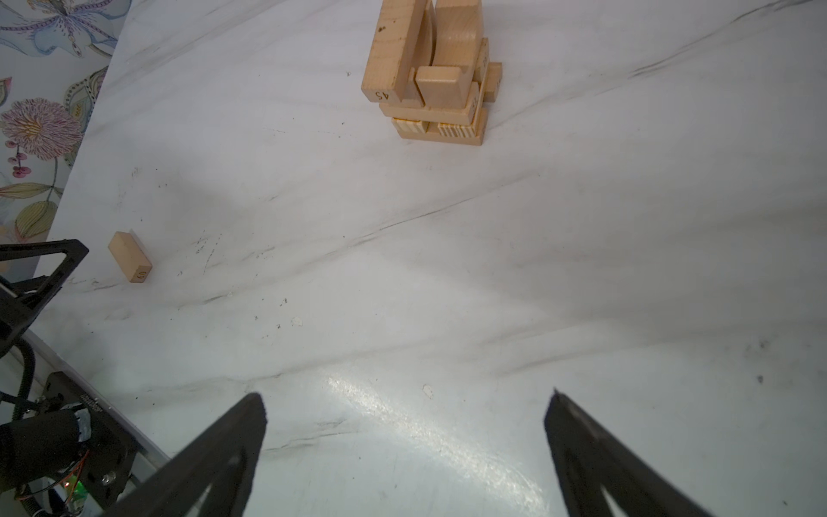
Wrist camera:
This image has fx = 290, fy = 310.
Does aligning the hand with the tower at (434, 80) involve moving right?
Yes.
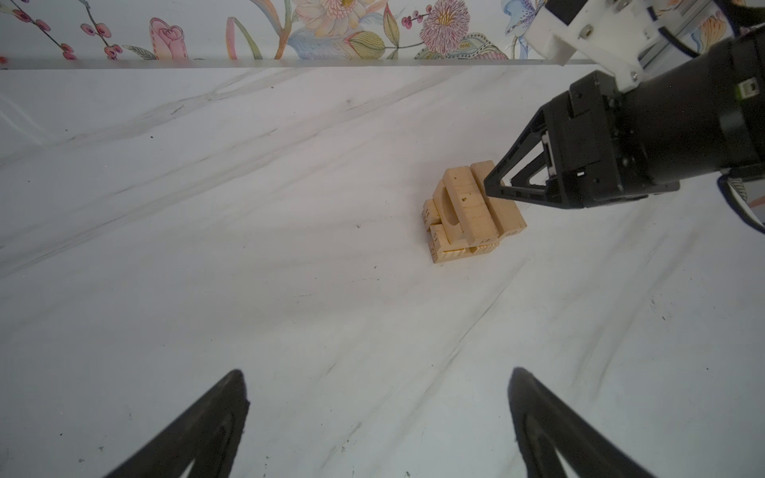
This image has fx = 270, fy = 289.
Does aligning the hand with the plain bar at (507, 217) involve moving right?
Yes.
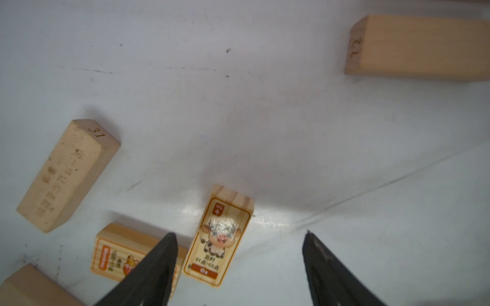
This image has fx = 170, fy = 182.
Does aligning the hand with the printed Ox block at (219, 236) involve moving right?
No.
